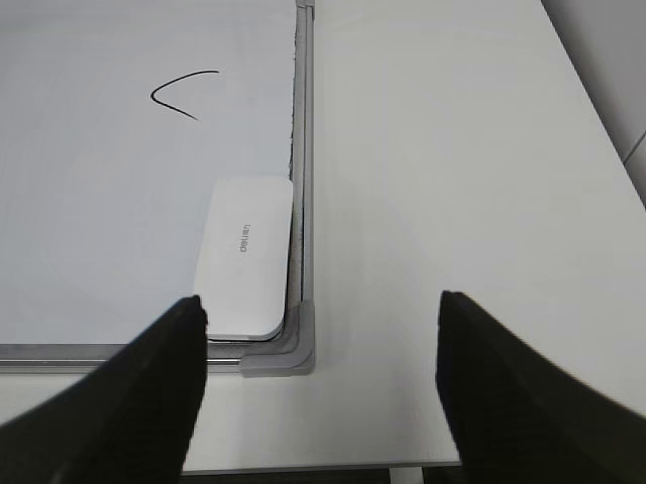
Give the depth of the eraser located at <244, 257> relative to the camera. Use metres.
0.352 m
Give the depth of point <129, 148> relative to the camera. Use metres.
0.435 m
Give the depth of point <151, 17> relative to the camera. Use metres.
0.548 m
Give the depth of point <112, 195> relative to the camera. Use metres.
0.405 m
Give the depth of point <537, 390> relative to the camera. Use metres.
0.077 m
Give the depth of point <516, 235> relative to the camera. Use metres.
0.388 m
